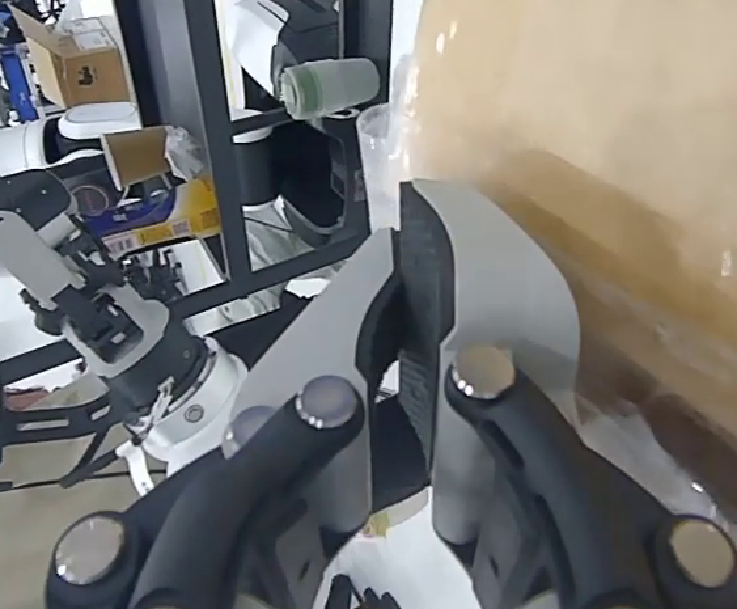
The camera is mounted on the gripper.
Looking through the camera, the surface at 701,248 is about 9 centimeters away.
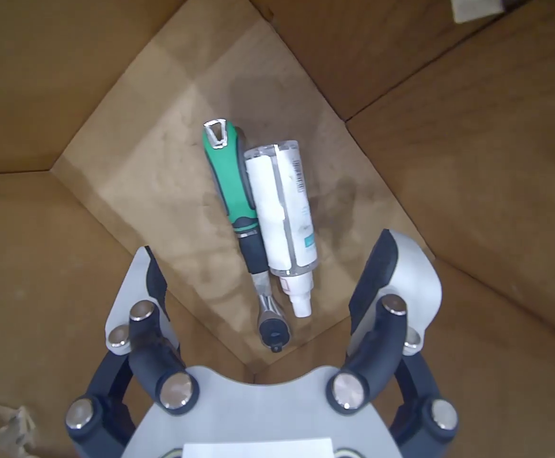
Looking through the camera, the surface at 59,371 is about 13 centimeters away.
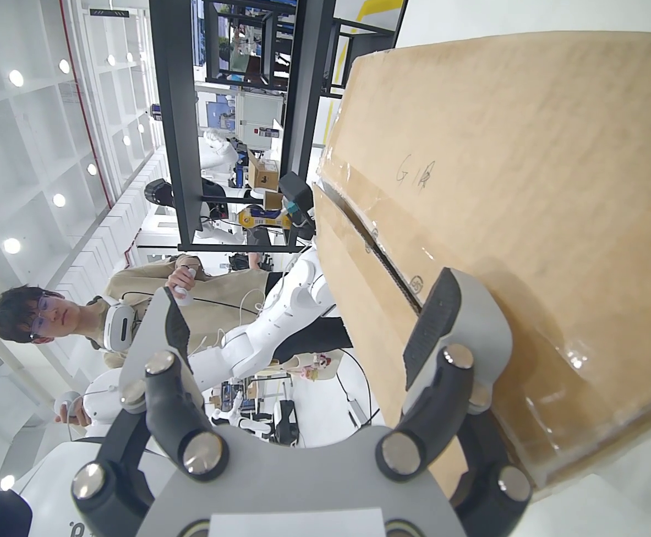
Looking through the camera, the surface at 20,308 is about 74 centimeters away.
